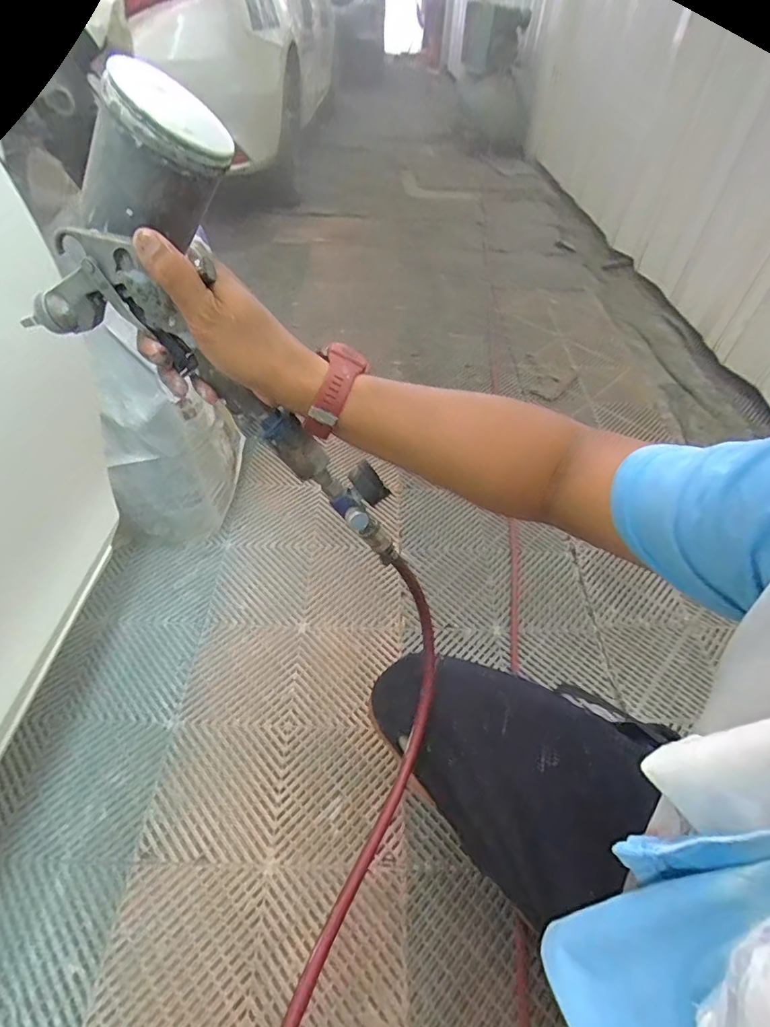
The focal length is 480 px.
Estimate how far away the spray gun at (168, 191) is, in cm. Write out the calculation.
Endpoints: (23, 321), (392, 564)
True span ≈ 36.5 cm
Span in pixels = √((392 - 23)² + (564 - 321)²) = 442 px
Distance = focal length · true span / span in pixels = 480 · 36.5 / 442 = 39.6 cm
